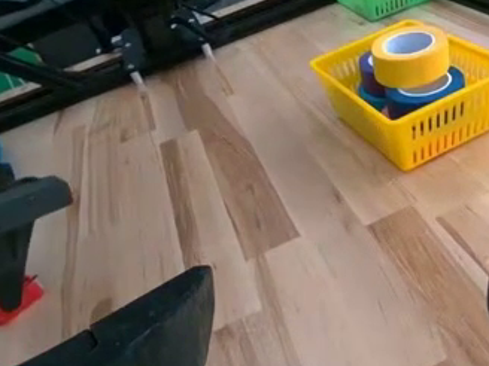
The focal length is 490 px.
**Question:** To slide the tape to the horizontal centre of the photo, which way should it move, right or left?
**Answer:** Left.

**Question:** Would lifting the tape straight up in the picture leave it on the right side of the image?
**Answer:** Yes.

